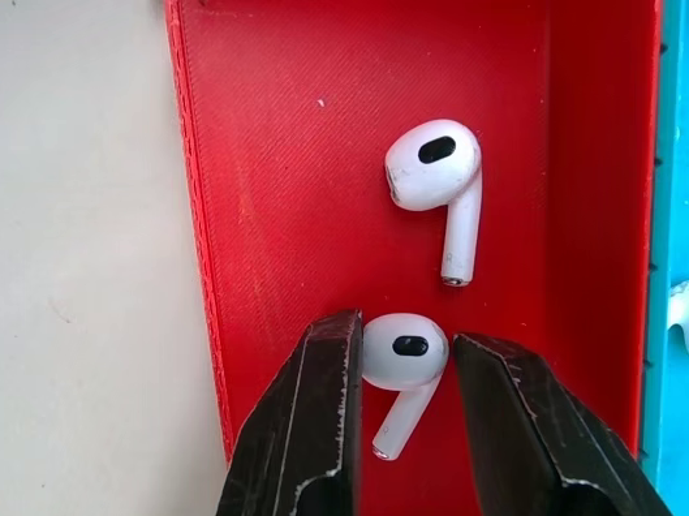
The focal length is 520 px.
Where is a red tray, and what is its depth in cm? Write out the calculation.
Location: (296, 90)
Opposite edges: (196, 226), (647, 226)
Apparent size = 647 − 196 = 451 px
Real size ≈ 7.9 cm
Depth = focal length × real size ÷ apparent size = 520 × 7.9 ÷ 451 = 9.1 cm
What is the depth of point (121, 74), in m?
0.094
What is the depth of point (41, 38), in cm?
9.1
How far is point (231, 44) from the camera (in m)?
0.094
